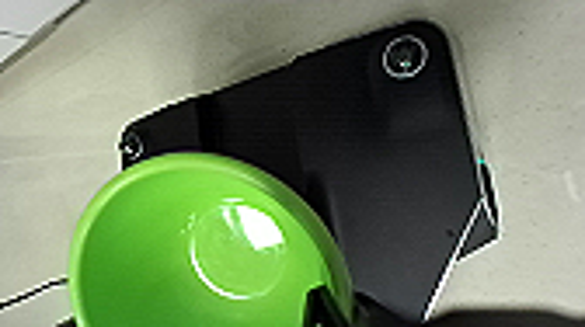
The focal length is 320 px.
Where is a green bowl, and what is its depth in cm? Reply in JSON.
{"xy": [203, 248], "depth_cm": 17.5}
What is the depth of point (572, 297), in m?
0.585
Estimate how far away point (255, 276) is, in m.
0.171
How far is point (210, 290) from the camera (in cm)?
17.3
